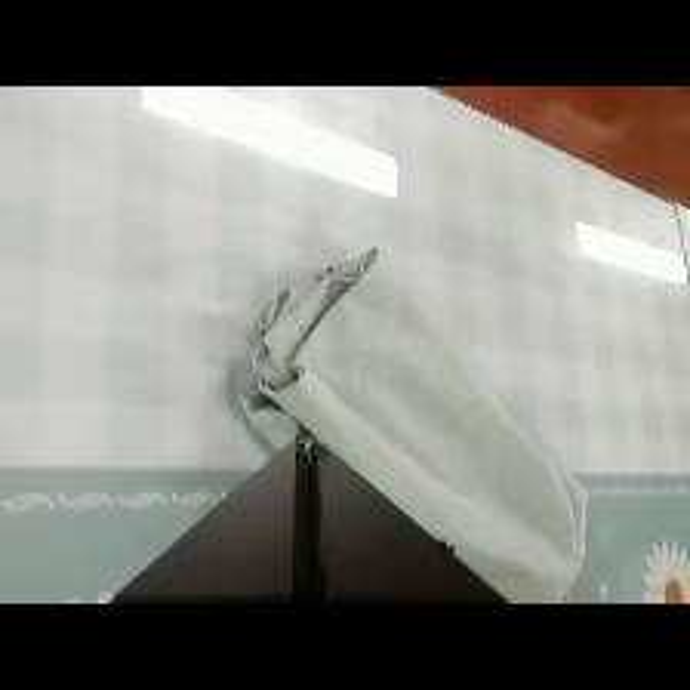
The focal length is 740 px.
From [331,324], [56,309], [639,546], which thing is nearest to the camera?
[56,309]

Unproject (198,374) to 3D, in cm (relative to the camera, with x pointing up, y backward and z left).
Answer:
(-1.1, -47.5, 7.9)

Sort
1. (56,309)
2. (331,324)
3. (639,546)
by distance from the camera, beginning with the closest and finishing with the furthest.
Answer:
(56,309)
(331,324)
(639,546)

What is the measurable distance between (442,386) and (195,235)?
240 mm

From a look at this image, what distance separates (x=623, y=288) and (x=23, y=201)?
2.198 ft

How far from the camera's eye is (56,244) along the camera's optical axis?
0.433 m

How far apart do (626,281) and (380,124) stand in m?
0.391

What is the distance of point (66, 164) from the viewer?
44.7 centimetres

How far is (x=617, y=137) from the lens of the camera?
0.816 m

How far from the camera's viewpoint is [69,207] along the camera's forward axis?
0.442 meters

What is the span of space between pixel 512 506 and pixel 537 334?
0.593 ft

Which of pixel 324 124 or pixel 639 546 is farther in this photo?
pixel 639 546

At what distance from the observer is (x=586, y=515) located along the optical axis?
0.711 m

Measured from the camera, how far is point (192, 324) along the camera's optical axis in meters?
0.480

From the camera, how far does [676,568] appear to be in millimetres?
791

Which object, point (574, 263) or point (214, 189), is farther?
point (574, 263)

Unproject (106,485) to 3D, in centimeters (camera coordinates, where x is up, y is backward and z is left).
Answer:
(-7.3, -42.2, 12.3)

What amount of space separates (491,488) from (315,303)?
22.5 centimetres

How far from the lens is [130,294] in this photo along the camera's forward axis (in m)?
0.456

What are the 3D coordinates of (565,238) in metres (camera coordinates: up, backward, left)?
(0.127, -0.791, -0.261)

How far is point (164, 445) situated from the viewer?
17.72 inches

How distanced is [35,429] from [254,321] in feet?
0.546

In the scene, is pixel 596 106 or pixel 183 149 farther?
pixel 596 106
